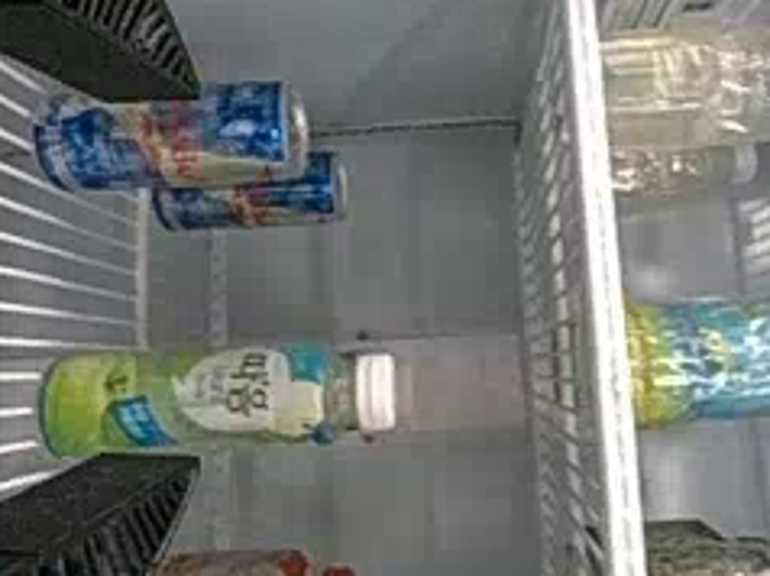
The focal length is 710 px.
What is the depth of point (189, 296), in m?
0.642
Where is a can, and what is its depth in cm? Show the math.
Pixel: (305, 202)
Edge pixels: (157, 208), (343, 184)
Span in the image = √((343 - 157)² + (208 - 184)²) = 188 px
True span ≈ 13.2 cm
Depth = focal length · true span / span in the image = 710 · 13.2 / 188 = 49.9 cm
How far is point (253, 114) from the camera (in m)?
0.360
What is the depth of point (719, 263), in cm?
65.8
